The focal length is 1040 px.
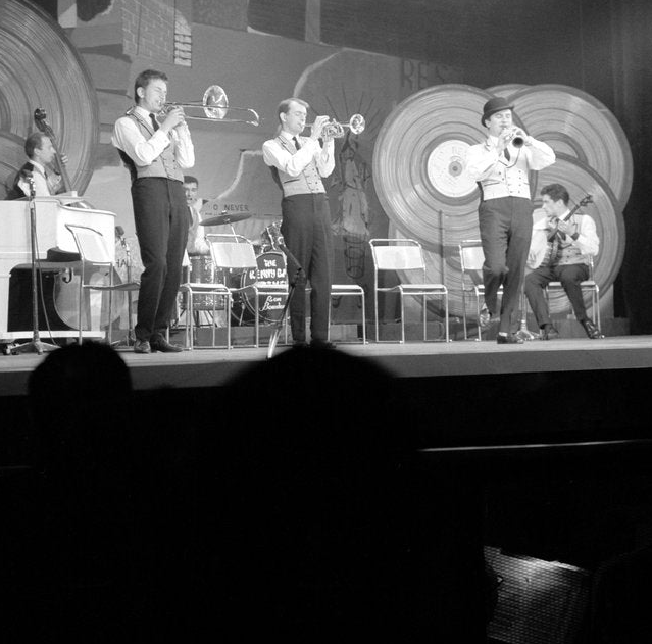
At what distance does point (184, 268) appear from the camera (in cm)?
539

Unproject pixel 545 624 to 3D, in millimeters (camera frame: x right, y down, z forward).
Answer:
(672, 926, 3313)

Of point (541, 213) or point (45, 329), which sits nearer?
point (45, 329)

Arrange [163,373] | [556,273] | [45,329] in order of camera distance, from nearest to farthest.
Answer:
[163,373] < [45,329] < [556,273]

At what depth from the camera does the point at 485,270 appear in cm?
579

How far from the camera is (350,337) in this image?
586 centimetres

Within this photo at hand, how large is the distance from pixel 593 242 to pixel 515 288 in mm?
1064

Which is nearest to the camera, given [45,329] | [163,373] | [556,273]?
[163,373]

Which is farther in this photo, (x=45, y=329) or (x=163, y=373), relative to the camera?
(x=45, y=329)

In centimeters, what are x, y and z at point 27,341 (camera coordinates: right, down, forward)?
(-149, 10, 512)

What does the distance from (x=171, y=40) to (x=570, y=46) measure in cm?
248

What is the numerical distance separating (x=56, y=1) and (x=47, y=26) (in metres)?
0.14

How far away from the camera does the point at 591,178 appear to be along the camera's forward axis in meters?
6.60

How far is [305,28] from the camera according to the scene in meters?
6.00

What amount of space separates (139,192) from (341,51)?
6.17 feet

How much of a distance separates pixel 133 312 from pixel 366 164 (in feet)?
5.55

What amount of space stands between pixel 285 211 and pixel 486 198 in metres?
1.19

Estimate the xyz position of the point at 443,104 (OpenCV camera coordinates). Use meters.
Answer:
(0.73, -1.34, 6.41)

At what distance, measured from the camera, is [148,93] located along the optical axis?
4.95 m

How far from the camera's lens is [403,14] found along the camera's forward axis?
6.16m

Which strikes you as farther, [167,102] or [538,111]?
[538,111]

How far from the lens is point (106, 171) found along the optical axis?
223 inches

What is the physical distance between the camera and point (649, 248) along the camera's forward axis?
661cm
